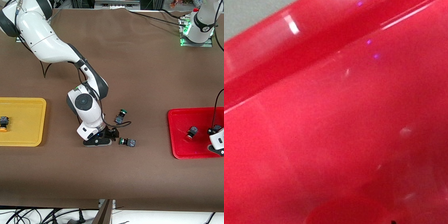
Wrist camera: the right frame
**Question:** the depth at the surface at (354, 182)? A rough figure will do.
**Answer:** 17 centimetres

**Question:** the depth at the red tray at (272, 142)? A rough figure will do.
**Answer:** 17 centimetres

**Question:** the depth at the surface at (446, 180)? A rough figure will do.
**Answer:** 16 centimetres

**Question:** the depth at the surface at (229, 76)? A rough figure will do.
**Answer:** 13 centimetres

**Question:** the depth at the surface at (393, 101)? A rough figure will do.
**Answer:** 15 centimetres

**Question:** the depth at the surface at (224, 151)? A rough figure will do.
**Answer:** 17 centimetres

